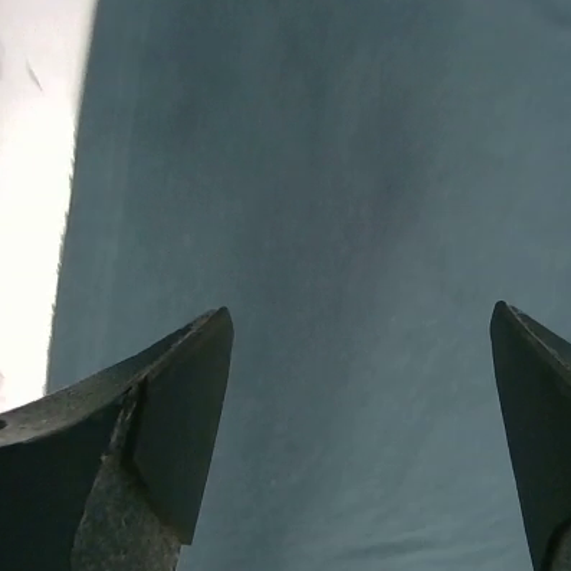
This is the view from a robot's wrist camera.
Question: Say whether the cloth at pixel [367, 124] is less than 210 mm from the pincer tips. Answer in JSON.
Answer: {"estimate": true}

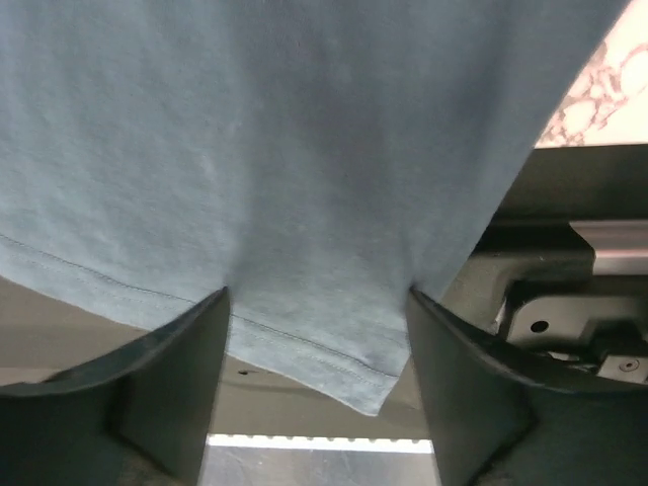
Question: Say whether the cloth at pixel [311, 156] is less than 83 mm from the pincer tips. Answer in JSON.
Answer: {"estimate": true}

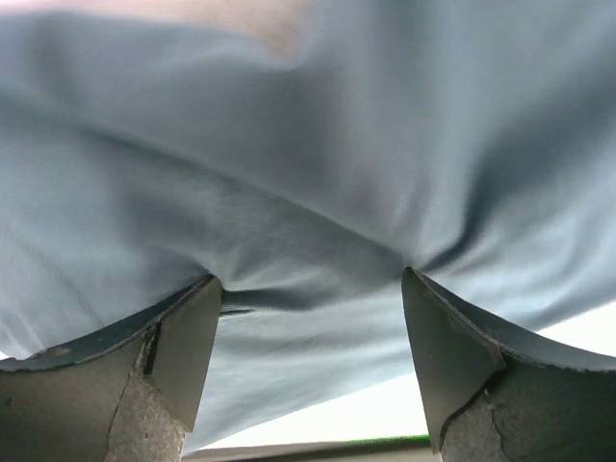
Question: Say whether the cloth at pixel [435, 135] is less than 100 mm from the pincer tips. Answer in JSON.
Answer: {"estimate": true}

